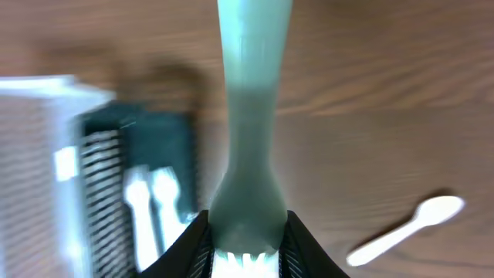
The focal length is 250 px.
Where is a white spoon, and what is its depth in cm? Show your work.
Position in the image: (438, 208)
Edges: (346, 258), (459, 197)
Span in pixels = sqrt((459 - 346)**2 + (258 - 197)**2) = 128 px
True span ~ 17.2 cm
Distance = focal length * true span / span in pixels = 250 * 17.2 / 128 = 33.6 cm
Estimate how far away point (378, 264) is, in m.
0.353
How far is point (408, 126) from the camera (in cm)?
33.3
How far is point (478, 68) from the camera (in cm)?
31.9
